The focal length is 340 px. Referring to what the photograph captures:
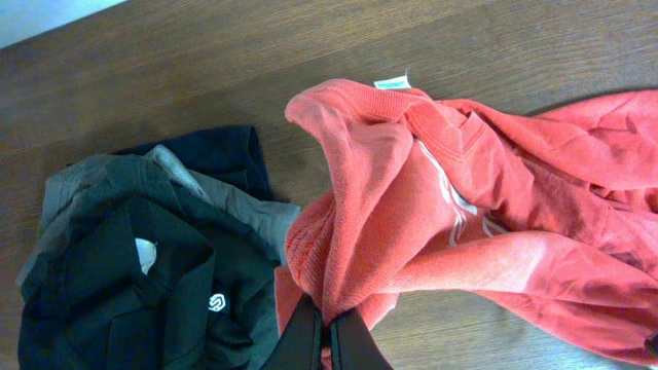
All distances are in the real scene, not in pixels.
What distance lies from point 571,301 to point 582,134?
160 mm

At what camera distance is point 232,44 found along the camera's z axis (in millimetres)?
404

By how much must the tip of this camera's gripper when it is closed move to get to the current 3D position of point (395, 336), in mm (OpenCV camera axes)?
(76, 139, 284)

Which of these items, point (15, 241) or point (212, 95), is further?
point (15, 241)

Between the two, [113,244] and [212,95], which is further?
[212,95]

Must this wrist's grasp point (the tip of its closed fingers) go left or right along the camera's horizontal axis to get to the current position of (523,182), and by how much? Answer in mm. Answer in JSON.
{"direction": "right", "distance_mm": 185}

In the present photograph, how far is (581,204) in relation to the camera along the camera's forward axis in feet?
1.003

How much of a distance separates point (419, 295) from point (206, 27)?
1.343 ft

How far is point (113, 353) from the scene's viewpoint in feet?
0.909

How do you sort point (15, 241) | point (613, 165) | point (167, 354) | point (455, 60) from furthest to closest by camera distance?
point (15, 241)
point (455, 60)
point (613, 165)
point (167, 354)

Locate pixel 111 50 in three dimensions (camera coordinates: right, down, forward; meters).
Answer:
(-0.285, -0.176, 0.432)

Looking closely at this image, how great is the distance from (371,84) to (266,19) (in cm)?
15.0

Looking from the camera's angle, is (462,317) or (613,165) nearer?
(613,165)

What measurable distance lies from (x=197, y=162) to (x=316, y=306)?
35.9 cm

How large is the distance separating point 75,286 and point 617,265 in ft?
1.559

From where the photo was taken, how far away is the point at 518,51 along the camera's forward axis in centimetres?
35.2

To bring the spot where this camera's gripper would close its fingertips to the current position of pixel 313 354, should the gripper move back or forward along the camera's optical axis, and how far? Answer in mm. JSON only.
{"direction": "back", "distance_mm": 35}

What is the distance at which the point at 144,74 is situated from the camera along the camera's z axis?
16.70 inches

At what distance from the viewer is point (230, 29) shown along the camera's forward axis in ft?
1.325

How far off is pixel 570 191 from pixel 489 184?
0.078 meters

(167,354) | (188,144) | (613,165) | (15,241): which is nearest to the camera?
(167,354)

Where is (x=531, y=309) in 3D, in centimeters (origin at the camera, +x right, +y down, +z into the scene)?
(19.9, 12.3, 32.7)

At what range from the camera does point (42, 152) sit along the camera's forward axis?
0.451m

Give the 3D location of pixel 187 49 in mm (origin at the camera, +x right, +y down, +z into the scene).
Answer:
(-177, -170, 414)

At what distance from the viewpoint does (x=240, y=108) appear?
1.325ft

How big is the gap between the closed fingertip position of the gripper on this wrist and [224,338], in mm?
240

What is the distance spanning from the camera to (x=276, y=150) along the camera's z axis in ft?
1.305
